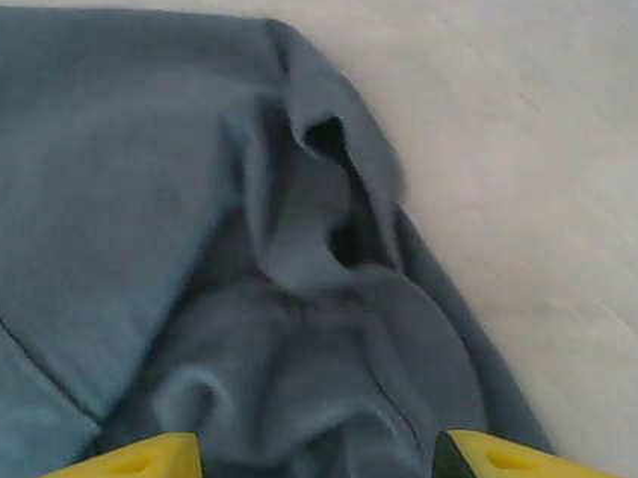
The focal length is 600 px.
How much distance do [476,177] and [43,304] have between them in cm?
17.8

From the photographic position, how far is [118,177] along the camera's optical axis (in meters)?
0.243

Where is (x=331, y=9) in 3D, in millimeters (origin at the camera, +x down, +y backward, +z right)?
(-95, -246, 5)

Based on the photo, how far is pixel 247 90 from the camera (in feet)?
0.783

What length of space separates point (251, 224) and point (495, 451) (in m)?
0.159

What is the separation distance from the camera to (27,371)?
0.229 meters

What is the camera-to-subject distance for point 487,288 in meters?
0.225

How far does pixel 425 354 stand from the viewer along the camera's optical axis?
216 millimetres

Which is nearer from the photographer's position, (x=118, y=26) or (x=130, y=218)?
(x=130, y=218)

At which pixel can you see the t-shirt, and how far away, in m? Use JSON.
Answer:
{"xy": [88, 177], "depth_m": 0.245}

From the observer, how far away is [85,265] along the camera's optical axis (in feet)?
0.777

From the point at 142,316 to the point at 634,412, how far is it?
0.603 feet

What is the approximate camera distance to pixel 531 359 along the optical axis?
0.220 meters

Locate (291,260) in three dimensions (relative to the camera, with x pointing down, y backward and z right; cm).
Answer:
(0.8, -22.5, -1.1)

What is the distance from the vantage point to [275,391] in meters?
0.225

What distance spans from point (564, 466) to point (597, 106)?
0.173 m

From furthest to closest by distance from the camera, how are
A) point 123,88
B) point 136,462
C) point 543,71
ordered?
1. point 123,88
2. point 543,71
3. point 136,462

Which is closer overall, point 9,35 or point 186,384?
point 186,384
